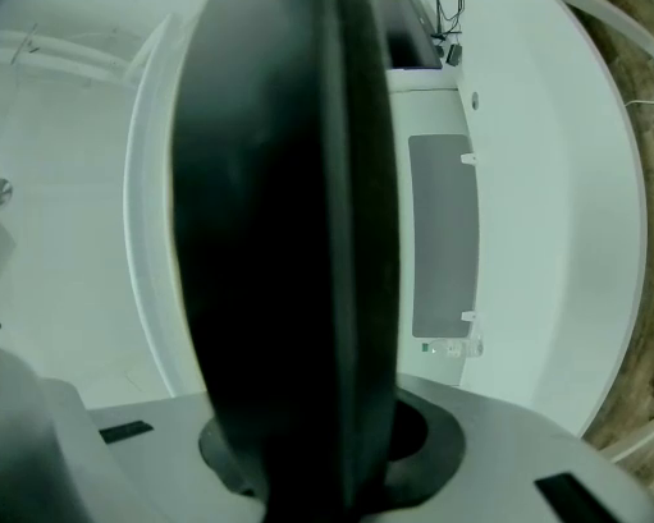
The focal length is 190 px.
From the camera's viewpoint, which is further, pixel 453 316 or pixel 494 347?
pixel 453 316

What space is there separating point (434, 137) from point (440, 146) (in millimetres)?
47

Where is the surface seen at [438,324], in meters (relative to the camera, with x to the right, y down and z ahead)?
(0.467, 0.259, 0.715)

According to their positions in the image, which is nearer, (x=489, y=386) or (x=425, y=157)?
(x=489, y=386)

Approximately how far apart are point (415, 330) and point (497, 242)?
1.543ft

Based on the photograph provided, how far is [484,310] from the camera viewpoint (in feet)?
1.931

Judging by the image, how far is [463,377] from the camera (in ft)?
2.238

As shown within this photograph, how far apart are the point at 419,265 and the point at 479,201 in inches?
13.90

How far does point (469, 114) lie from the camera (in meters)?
0.573

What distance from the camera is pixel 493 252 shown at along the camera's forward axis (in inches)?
21.15

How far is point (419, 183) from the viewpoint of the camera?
0.686 metres

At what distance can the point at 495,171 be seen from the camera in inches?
18.81

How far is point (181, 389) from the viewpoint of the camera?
80.5cm

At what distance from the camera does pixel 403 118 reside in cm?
70.2

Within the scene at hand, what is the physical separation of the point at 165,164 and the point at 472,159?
1.444 m

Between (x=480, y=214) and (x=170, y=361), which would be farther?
(x=170, y=361)

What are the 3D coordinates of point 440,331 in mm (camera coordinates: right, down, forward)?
(483, 295, 714)

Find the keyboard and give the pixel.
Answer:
(286,261)
